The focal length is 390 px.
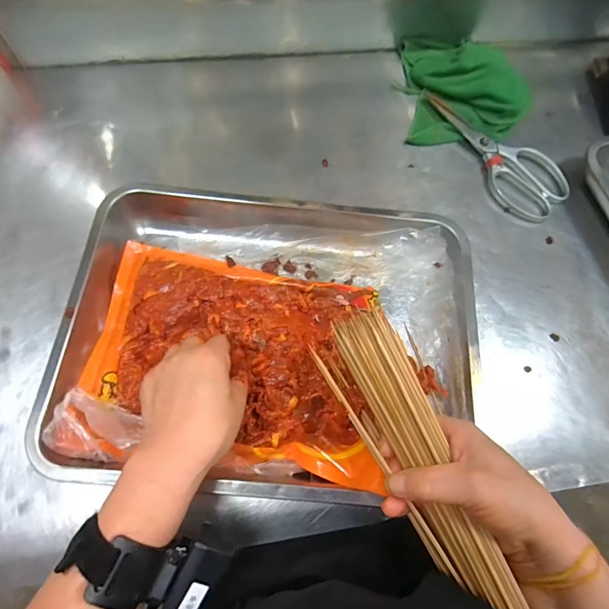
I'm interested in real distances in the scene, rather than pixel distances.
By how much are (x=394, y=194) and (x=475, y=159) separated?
0.130 m

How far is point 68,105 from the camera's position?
51.7 centimetres

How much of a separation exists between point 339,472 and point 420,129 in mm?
440

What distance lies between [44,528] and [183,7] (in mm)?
609

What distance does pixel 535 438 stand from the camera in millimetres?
397

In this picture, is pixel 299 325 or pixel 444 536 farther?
pixel 299 325

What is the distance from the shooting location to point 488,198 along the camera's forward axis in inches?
19.82

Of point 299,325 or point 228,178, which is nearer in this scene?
point 299,325

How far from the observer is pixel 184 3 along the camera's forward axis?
50.7 centimetres

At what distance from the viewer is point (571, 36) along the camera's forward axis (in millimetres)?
641

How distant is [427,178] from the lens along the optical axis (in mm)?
504

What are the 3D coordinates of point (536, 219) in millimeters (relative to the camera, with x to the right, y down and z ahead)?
(297, -108, 500)

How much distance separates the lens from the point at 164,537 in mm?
249

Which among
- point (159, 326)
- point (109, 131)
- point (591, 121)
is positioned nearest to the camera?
point (159, 326)

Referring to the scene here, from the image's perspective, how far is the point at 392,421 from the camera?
283 millimetres

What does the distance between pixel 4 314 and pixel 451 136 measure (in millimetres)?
574

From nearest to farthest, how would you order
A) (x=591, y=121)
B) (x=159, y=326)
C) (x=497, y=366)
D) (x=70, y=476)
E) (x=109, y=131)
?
1. (x=70, y=476)
2. (x=159, y=326)
3. (x=497, y=366)
4. (x=109, y=131)
5. (x=591, y=121)

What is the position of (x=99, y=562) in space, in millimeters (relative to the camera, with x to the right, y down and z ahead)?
(-122, 153, 232)

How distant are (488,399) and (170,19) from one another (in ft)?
2.011

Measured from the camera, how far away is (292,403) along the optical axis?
36.6 centimetres

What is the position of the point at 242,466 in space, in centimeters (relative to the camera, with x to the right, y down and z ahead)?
(-5.2, 13.6, 33.0)

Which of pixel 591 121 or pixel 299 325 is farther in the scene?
pixel 591 121

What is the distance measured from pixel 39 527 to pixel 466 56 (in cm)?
71.3
